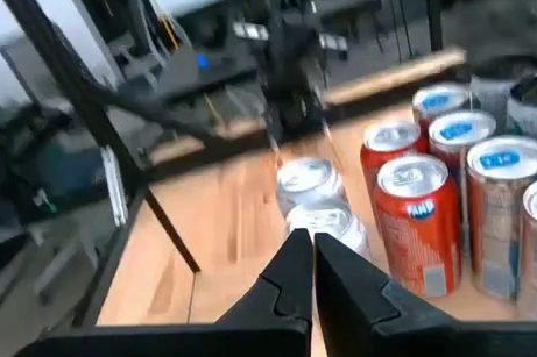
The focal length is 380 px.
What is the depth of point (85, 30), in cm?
309.2
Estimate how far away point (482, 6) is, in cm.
349.0
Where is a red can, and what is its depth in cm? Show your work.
Location: (415, 195)
Edges: (379, 229), (459, 223)
Span in the image = √((459 - 379)² + (229 - 223)²) = 80 px
Real span ≈ 6.3 cm
Depth = focal length × real span / span in the image = 380 × 6.3 / 80 = 29.9 cm
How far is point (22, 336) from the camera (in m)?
1.812
